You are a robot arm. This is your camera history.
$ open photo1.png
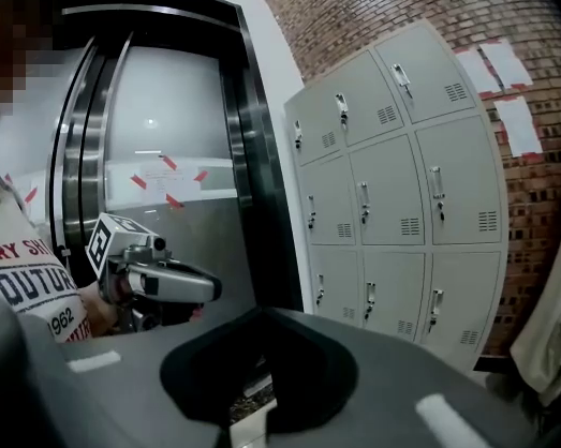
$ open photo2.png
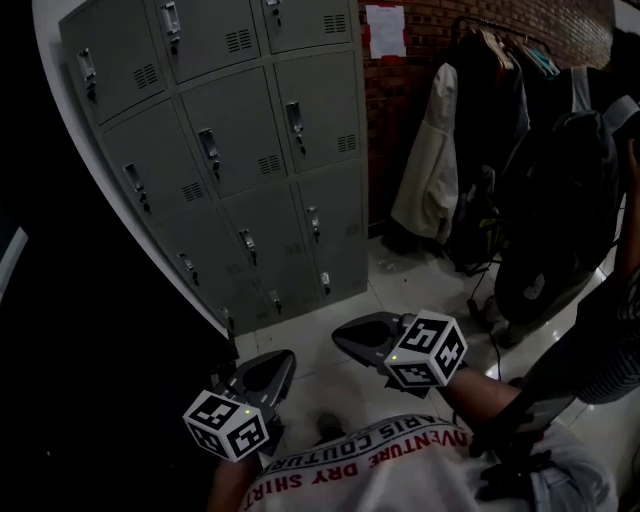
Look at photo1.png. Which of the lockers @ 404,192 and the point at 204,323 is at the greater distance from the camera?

the point at 204,323

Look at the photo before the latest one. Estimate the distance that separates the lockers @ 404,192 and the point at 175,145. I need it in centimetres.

108.8 cm

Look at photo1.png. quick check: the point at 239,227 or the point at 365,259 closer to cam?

the point at 365,259

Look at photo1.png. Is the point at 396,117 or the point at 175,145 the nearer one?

the point at 396,117

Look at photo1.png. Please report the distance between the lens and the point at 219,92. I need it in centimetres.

89.7 cm

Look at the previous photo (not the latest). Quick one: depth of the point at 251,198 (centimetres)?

98.2 cm

